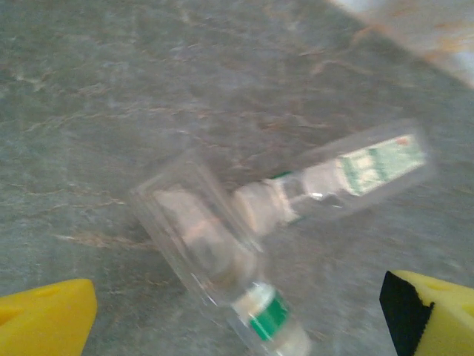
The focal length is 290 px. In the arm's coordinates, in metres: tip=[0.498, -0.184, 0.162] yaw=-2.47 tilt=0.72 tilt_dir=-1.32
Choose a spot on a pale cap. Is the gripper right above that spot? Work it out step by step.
Pale cap: at (256, 209)
Where the gripper would land: (187, 262)
Gap right in the image ≈ 0.049 m
Gap up in the image ≈ 0.034 m
Image right, in the arm's axes = (cos(yaw), sin(yaw)) = (cos(-2.47), sin(-2.47)) = (-0.783, -0.622)
Image up, in the arm's axes = (-sin(yaw), cos(yaw)) = (0.622, -0.783)
Move = gap right * image right + gap up * image up = 0.049 * (-0.783, -0.622) + 0.034 * (0.622, -0.783) = (-0.017, -0.057) m
New position = tip + move = (0.498, -0.184) + (-0.017, -0.057) = (0.481, -0.241) m
Distance to move = sqrt((-0.017)^2 + (-0.057)^2) = 0.059 m
Lined up (within 0.02 m)? 0.059 >= 0.02, so no
